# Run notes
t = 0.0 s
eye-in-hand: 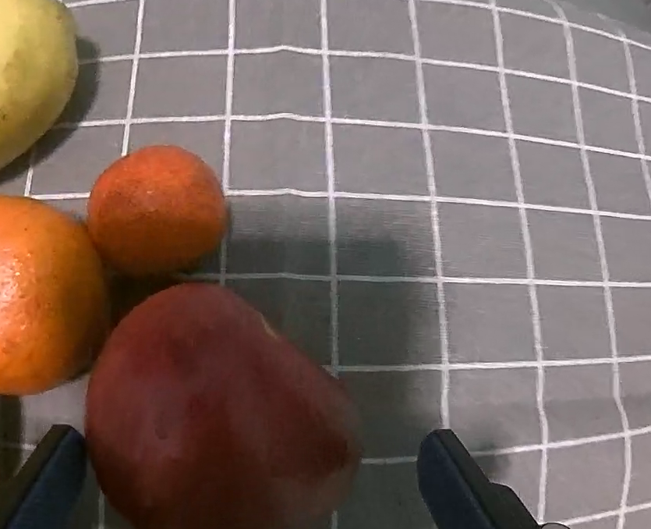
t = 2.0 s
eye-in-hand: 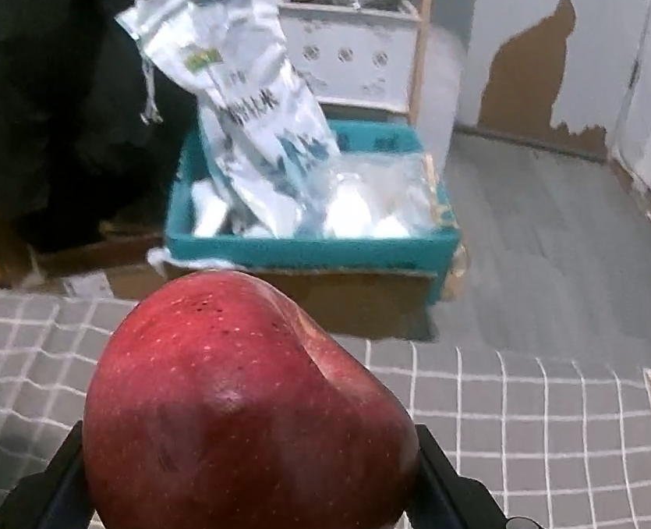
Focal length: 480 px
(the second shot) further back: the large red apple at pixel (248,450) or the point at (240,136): point at (240,136)
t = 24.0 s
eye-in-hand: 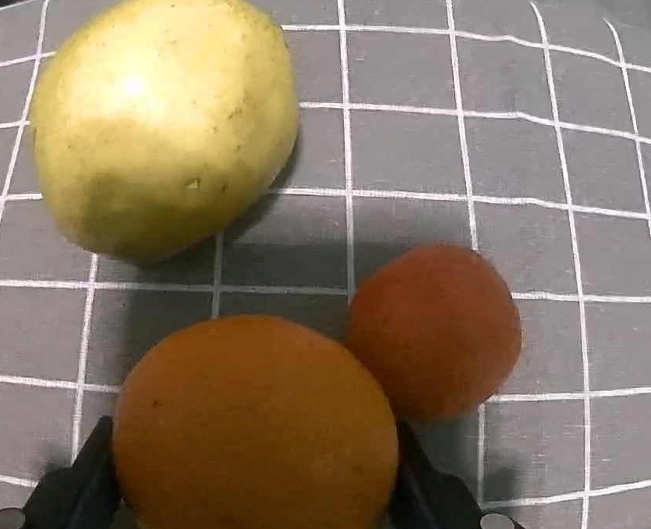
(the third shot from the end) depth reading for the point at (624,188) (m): 0.198
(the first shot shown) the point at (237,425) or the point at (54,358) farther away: point at (54,358)
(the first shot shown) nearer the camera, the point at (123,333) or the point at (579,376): point at (123,333)
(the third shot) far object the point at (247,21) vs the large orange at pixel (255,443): point at (247,21)
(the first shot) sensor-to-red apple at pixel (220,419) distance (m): 0.088
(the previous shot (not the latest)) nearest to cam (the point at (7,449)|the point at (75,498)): point at (75,498)
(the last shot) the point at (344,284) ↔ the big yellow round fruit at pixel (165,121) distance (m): 0.073
